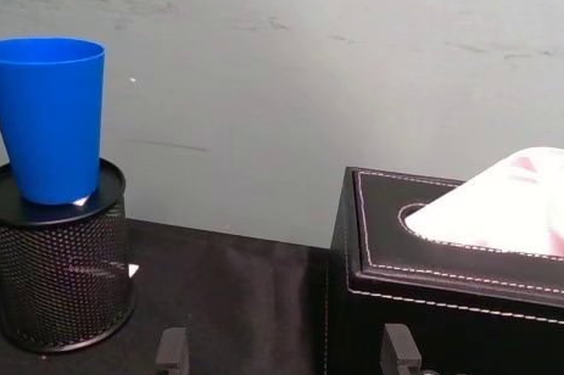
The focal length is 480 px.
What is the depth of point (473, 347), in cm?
25.0
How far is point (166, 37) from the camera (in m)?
0.622
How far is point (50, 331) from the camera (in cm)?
28.9
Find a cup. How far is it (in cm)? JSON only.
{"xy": [44, 82], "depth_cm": 22.8}
